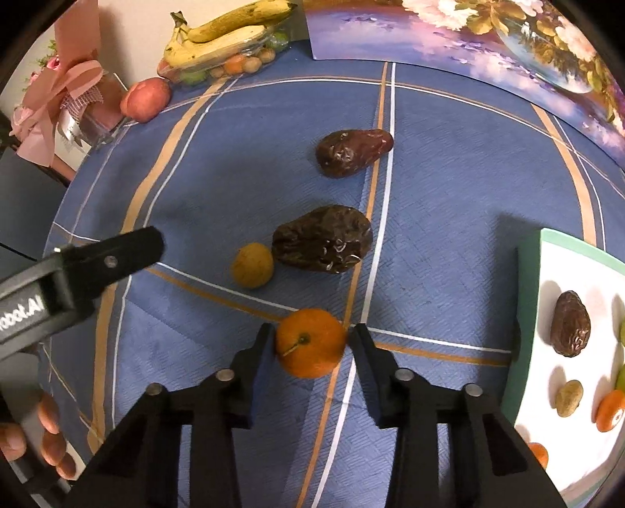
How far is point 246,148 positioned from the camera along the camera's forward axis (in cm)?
18.4

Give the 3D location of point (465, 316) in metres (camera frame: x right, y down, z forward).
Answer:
(0.090, 0.028, 0.118)

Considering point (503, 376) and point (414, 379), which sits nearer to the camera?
point (414, 379)

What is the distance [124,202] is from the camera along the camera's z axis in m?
0.21

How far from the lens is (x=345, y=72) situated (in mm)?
197

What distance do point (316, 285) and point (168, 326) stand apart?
0.380 ft

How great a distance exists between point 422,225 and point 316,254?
0.07m

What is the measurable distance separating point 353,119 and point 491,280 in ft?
0.53

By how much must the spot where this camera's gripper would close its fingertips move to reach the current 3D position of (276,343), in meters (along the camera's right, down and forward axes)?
(-0.018, 0.000, -0.017)

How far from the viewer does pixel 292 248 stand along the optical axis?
0.13 metres

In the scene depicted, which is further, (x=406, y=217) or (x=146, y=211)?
(x=146, y=211)

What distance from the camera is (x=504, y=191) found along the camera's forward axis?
128mm

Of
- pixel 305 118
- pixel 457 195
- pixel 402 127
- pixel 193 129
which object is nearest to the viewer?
pixel 457 195

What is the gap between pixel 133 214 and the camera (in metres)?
0.20

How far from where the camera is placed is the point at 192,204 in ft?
0.59

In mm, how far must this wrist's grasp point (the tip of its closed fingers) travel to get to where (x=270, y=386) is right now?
42

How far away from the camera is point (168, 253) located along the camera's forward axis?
171mm

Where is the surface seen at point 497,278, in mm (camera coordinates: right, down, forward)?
(118, 6, 118)

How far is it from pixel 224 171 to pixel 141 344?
16.1cm

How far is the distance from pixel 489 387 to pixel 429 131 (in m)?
0.19

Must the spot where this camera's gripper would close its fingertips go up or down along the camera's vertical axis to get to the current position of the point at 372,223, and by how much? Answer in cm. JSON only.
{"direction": "up", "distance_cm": 6.5}

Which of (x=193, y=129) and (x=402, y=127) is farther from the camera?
(x=193, y=129)

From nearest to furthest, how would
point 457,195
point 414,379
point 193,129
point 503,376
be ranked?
point 414,379, point 503,376, point 457,195, point 193,129

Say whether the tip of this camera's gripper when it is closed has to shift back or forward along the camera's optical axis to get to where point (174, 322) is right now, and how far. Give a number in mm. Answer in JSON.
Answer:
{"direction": "forward", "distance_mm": 24}

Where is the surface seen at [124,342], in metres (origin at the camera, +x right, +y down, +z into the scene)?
(-0.168, 0.067, 0.159)

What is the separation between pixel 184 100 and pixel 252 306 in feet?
1.08

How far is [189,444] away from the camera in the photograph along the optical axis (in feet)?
0.41
